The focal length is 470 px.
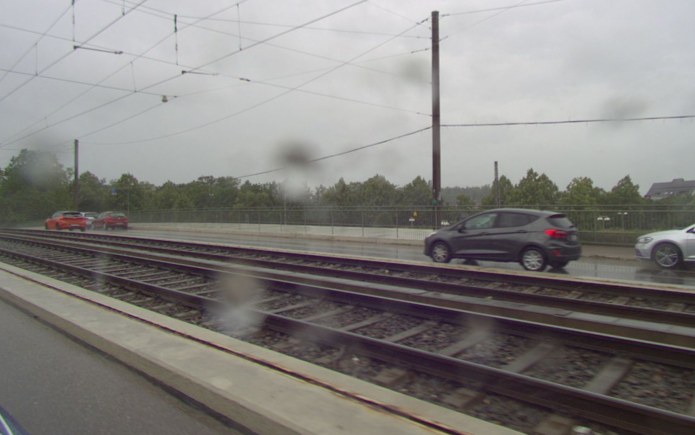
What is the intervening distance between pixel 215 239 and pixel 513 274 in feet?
79.0

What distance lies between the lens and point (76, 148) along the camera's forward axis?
64.9 m

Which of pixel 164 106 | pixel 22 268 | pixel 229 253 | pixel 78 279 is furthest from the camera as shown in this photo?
pixel 164 106

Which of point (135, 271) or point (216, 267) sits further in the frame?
point (135, 271)

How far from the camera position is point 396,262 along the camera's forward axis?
36.9 feet

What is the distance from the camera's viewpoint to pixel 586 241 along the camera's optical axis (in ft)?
31.6

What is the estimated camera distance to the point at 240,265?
36.5 feet

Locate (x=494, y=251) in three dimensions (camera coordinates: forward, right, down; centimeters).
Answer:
(1105, 355, 79)

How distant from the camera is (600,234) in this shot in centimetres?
954

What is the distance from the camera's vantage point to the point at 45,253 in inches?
627

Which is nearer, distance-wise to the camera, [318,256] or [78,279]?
[78,279]

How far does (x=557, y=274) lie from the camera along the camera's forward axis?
1003cm

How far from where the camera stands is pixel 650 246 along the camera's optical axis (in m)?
11.7

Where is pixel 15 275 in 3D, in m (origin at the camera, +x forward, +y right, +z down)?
(9.72, -6.57, 1.10)

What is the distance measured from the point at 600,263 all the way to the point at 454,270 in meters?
3.06

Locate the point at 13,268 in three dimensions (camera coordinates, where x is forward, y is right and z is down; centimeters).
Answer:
(1118, -762, 112)

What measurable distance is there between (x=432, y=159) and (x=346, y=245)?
6.66m

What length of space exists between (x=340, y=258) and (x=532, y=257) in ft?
15.6

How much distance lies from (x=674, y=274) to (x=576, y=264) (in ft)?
12.2

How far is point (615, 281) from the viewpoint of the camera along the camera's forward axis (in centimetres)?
763

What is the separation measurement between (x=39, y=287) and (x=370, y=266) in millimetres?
6058

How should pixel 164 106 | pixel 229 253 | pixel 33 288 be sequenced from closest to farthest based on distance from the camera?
pixel 33 288, pixel 229 253, pixel 164 106

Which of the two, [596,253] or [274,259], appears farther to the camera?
[274,259]
